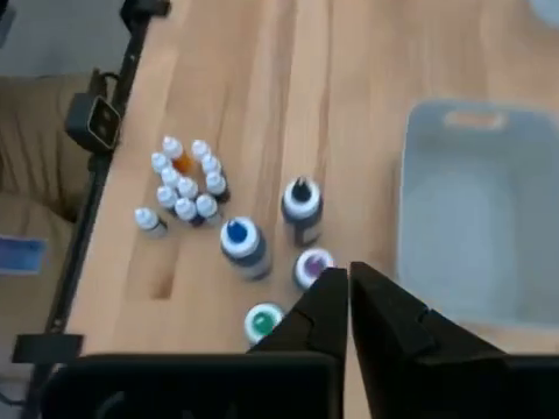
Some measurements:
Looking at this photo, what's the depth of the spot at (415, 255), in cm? About 36cm.
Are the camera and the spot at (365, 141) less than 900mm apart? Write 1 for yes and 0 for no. 1
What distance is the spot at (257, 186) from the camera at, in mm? About 401mm.
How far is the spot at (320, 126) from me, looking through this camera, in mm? About 422mm.
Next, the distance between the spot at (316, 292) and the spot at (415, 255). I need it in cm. About 31cm.
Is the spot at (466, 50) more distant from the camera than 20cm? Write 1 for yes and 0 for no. 1
